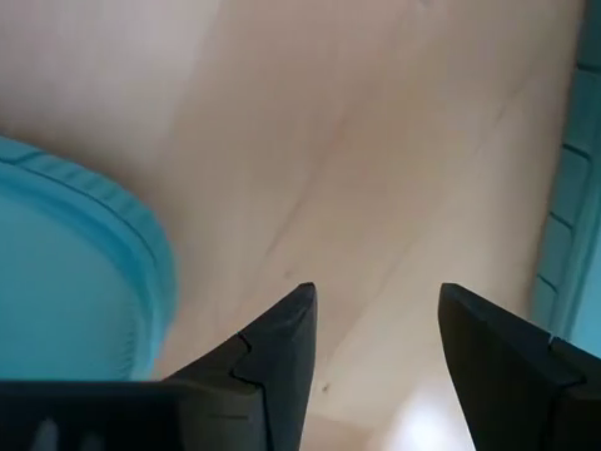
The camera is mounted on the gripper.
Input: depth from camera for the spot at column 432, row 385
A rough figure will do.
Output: 19cm
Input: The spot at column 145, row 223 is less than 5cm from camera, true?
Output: no
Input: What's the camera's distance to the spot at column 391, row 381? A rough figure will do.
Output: 18cm
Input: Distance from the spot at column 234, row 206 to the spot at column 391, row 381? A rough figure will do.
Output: 11cm
